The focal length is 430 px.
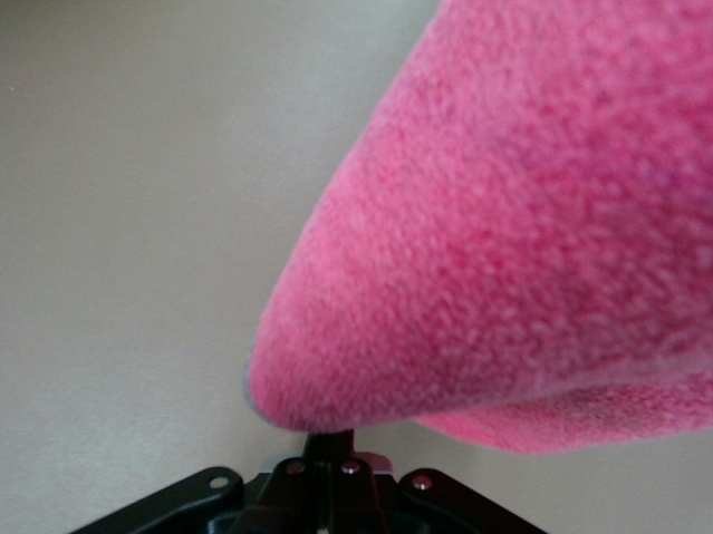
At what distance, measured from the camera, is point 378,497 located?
0.108m

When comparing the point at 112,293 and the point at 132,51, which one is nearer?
the point at 112,293

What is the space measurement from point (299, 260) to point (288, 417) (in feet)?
0.135

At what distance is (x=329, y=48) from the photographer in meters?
0.467

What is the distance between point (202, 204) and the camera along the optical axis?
34.1cm

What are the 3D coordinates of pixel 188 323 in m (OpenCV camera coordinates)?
(-0.116, 0.039, 0.299)

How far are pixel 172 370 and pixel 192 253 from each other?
3.42 inches

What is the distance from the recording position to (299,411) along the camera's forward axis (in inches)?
4.14

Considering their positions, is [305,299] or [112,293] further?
[112,293]

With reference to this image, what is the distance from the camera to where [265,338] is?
0.110 metres

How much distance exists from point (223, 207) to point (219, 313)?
8.9 cm

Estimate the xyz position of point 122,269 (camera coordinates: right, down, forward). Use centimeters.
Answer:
(-16.3, 0.2, 30.1)

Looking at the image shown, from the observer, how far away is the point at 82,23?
1.257 feet

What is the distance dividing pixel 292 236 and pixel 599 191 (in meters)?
0.296

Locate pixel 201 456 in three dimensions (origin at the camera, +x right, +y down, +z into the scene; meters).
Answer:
(-0.096, 0.118, 0.266)

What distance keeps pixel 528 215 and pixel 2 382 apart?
307 mm

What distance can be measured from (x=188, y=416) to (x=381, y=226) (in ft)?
0.799

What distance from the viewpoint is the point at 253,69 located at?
42.1 cm

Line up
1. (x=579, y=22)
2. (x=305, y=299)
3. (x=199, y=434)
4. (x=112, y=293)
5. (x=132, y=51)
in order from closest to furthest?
1. (x=579, y=22)
2. (x=305, y=299)
3. (x=199, y=434)
4. (x=112, y=293)
5. (x=132, y=51)

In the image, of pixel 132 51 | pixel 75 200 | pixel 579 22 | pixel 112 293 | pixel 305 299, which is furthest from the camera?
pixel 132 51

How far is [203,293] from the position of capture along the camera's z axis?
31.0 cm

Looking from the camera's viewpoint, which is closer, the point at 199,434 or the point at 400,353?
the point at 400,353

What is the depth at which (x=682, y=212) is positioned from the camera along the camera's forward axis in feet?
0.223
